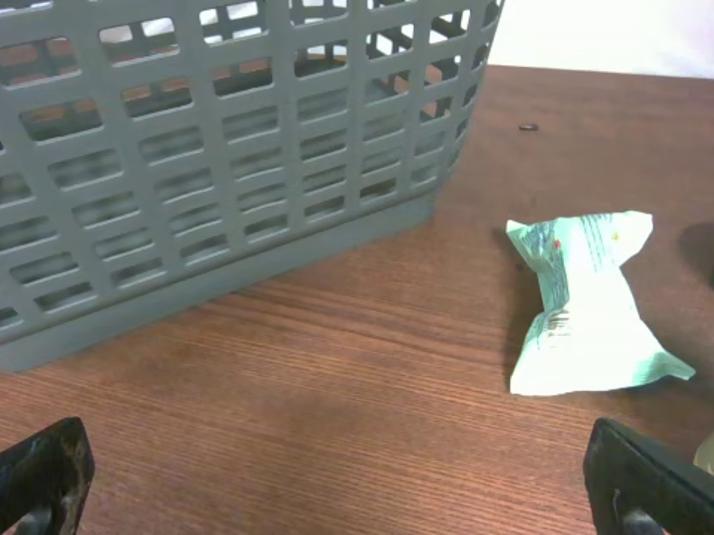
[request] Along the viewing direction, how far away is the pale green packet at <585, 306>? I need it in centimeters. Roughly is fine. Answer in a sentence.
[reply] The camera is 24cm from the pale green packet at <585, 306>.
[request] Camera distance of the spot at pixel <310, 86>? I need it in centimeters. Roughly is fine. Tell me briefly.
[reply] Looks like 22cm.
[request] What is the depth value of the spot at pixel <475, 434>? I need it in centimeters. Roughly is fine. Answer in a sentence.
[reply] It's about 24cm away.
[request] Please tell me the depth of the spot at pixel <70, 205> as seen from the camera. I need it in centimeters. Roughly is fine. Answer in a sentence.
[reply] The camera is 21cm from the spot at pixel <70, 205>.
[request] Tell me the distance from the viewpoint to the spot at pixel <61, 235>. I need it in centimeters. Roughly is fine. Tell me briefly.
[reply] Around 21cm.
